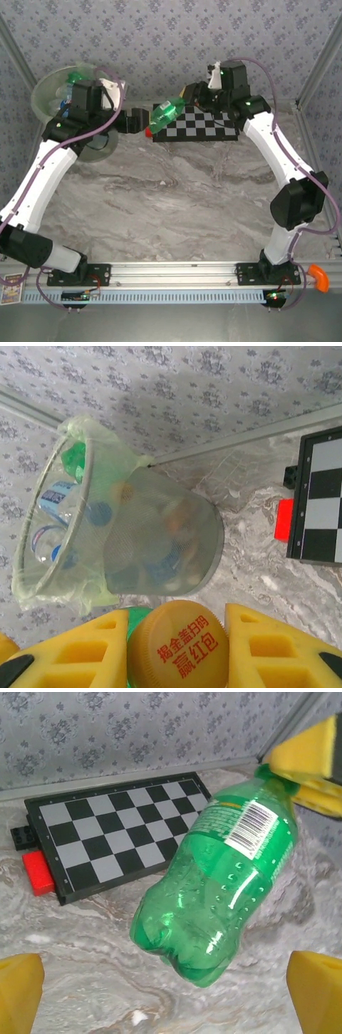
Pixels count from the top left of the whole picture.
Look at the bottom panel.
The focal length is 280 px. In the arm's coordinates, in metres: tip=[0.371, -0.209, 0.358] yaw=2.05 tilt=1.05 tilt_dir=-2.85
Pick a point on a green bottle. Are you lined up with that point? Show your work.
Green bottle: at (221, 884)
Spot straight below the gripper: (84, 1022)
Gap right in the image ≈ 0.037 m
Gap up in the image ≈ 0.048 m
Image right, in the arm's axes = (cos(yaw), sin(yaw)) = (cos(2.05), sin(2.05)) = (-0.461, 0.887)
Image up, in the arm's axes = (-sin(yaw), cos(yaw)) = (-0.887, -0.461)
Move = gap right × image right + gap up × image up = 0.037 × (-0.461, 0.887) + 0.048 × (-0.887, -0.461) = (-0.060, 0.011) m
Target = tip + move = (0.371, -0.209) + (-0.060, 0.011) = (0.311, -0.198) m
Distance to move = √((-0.060)² + 0.011²) = 0.061 m
Lined up (within 0.02 m)? 0.061 ≥ 0.02, so no
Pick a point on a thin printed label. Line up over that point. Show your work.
Thin printed label: at (249, 827)
Spot straight below the gripper: (84, 1022)
Gap right in the image ≈ 0.049 m
Gap up in the image ≈ 0.076 m
Image right, in the arm's axes = (cos(yaw), sin(yaw)) = (cos(2.05), sin(2.05)) = (-0.461, 0.887)
Image up, in the arm's axes = (-sin(yaw), cos(yaw)) = (-0.887, -0.461)
Move = gap right × image right + gap up × image up = 0.049 × (-0.461, 0.887) + 0.076 × (-0.887, -0.461) = (-0.090, 0.008) m
Target = tip + move = (0.371, -0.209) + (-0.090, 0.008) = (0.281, -0.201) m
Distance to move = √((-0.090)² + 0.008²) = 0.090 m
Lined up before the move (within 0.02 m)? 0.090 ≥ 0.02, so no
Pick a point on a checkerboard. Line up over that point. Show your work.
Checkerboard: at (114, 838)
Spot straight below the gripper: (84, 1022)
Gap right in the image ≈ 0.006 m
Gap up in the image ≈ 0.267 m
Image right, in the arm's axes = (cos(yaw), sin(yaw)) = (cos(2.05), sin(2.05)) = (-0.461, 0.887)
Image up, in the arm's axes = (-sin(yaw), cos(yaw)) = (-0.887, -0.461)
Move = gap right × image right + gap up × image up = 0.006 × (-0.461, 0.887) + 0.267 × (-0.887, -0.461) = (-0.240, -0.118) m
Target = tip + move = (0.371, -0.209) + (-0.240, -0.118) = (0.131, -0.327) m
Distance to move = √((-0.240)² + (-0.118)²) = 0.267 m
Lined up before the move (within 0.02 m)? 0.267 ≥ 0.02, so no
